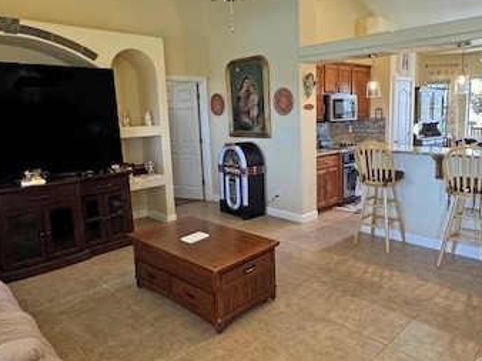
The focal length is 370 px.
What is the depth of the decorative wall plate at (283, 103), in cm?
485.5
